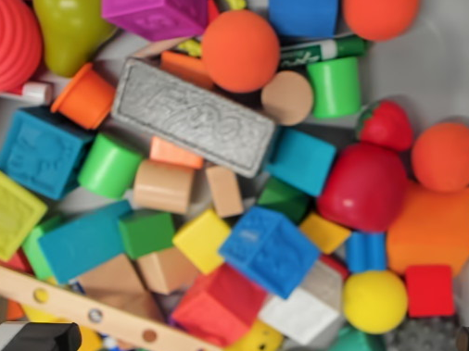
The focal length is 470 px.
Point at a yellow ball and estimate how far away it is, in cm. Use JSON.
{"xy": [376, 298], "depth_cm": 42.4}
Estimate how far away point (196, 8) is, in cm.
35.4
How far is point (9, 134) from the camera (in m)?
0.368
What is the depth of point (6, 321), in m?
0.438
